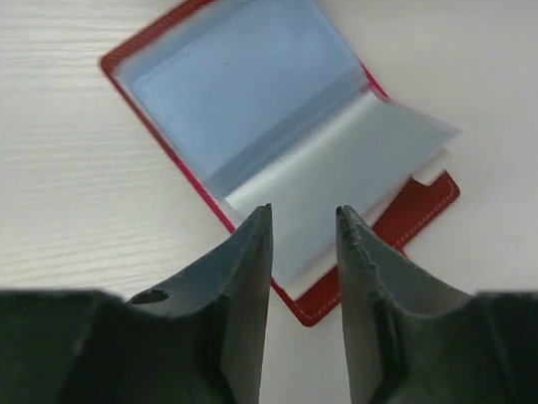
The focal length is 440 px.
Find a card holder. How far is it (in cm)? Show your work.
Location: (246, 84)
Edge pixels: (188, 177), (348, 47)
Apparent size = √((348 − 188)² + (177 − 47)²) = 206 px
Real size ≈ 9.8 cm
Distance from the camera = focal length × real size / apparent size = 440 × 9.8 / 206 = 20.9 cm
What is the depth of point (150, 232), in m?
0.20
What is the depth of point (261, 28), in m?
0.20
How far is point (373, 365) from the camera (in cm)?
6.3
